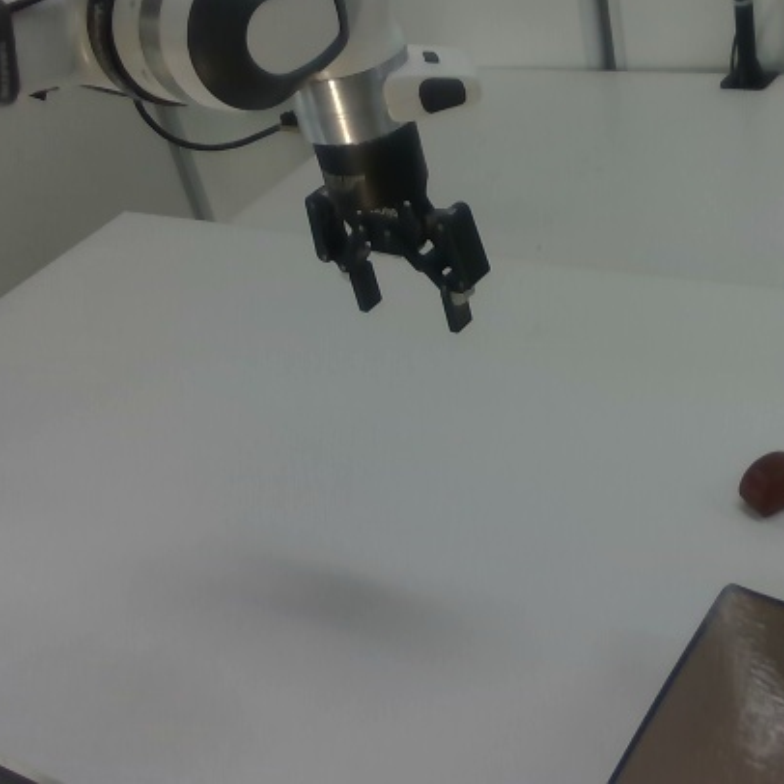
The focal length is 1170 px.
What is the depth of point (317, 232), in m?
0.908
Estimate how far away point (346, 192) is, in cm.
82.1
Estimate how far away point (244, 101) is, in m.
0.698
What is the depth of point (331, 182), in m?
0.826
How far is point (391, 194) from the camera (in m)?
0.821
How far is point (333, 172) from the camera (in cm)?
81.8
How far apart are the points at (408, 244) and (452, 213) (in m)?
0.046
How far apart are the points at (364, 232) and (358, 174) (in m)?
0.065
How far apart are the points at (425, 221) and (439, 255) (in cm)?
3.2
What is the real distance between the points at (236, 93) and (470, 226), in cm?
21.1
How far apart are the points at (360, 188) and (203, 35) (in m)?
0.180
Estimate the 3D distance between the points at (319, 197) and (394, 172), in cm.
10.1
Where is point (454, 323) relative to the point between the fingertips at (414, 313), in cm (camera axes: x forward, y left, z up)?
-3.8, -3.3, -0.7
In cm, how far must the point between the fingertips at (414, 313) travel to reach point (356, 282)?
5.2
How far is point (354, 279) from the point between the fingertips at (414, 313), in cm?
5.4
